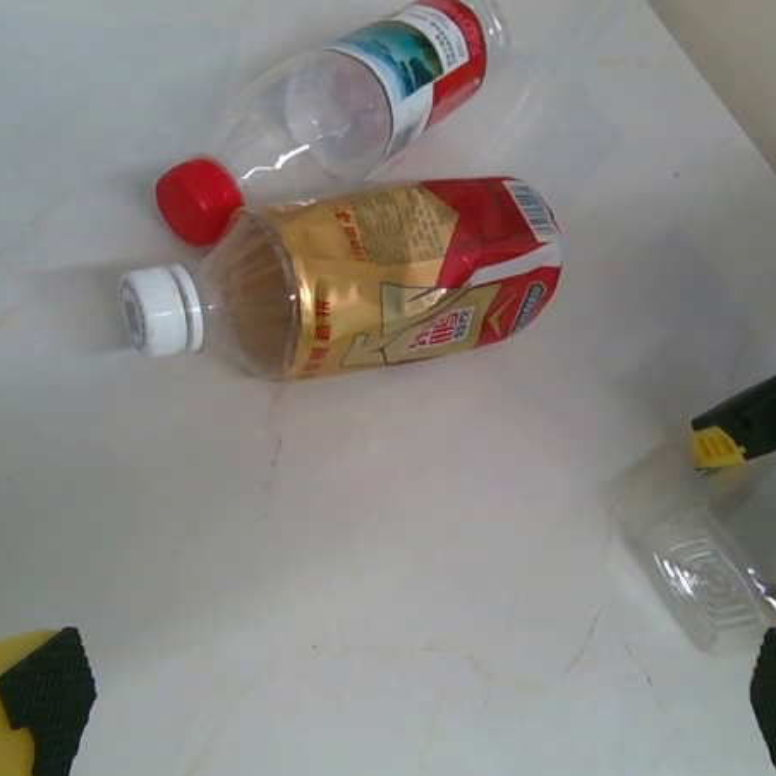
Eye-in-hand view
toward the red label at (457, 52), the camera-relative depth direction for the white cap at (160, 313): farther
Horizontal move in the image needed to bring the red label at (457, 52) to the white cap at (160, 313): left.
Along the image's vertical axis, the red label at (457, 52) is displaced from the white cap at (160, 313) in this direction: up.
